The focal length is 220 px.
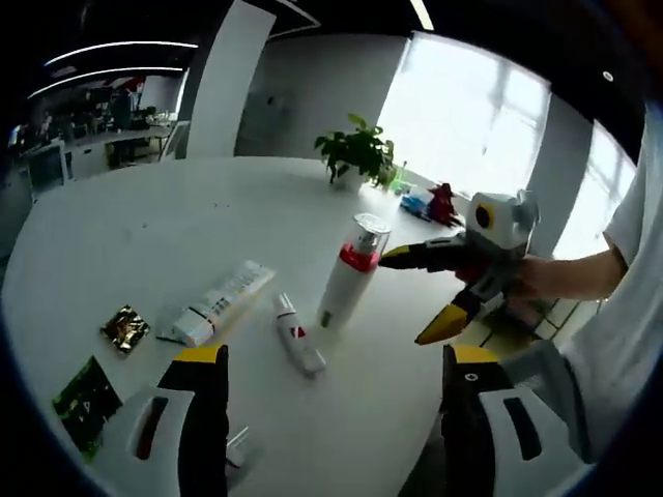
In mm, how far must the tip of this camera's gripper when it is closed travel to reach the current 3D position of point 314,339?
165

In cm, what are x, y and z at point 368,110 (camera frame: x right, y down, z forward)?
(37.5, -162.5, 219.7)

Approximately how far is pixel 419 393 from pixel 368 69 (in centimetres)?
297.0

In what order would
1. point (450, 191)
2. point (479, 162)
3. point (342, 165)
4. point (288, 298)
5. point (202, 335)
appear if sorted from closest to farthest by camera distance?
point (202, 335) < point (288, 298) < point (342, 165) < point (450, 191) < point (479, 162)

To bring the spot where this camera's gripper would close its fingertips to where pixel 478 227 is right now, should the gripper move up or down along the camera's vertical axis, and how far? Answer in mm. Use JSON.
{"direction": "up", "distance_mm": 74}

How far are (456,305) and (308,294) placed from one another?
229 millimetres

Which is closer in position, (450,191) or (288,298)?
(288,298)

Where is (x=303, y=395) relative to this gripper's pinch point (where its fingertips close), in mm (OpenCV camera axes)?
(-34, 109, 75)

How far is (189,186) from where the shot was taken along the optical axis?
21.77 inches

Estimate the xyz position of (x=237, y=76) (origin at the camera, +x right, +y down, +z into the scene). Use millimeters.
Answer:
(-1223, -2139, 1886)

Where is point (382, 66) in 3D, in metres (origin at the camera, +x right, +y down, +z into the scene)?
(0.554, -2.171, 1.911)

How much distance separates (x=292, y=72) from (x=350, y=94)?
3.553 feet

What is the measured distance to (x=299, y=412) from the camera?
17.9 centimetres

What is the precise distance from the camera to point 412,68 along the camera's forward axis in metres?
1.797

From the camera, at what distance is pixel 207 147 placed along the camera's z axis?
220.9 centimetres

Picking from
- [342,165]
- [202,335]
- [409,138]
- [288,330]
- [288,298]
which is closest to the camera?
[202,335]

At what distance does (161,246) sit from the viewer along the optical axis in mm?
309

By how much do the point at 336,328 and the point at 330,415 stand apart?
0.382ft

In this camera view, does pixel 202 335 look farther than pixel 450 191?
No

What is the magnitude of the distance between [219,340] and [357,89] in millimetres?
2838

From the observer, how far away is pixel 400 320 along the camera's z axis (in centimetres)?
35.2

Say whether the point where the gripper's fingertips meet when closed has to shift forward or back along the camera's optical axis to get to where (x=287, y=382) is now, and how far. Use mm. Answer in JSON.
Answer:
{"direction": "forward", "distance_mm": 83}

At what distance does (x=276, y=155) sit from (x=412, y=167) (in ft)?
6.373

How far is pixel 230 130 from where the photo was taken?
2350 millimetres

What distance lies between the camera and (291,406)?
0.183 meters

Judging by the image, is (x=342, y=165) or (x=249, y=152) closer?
(x=342, y=165)

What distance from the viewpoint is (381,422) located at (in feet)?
0.614
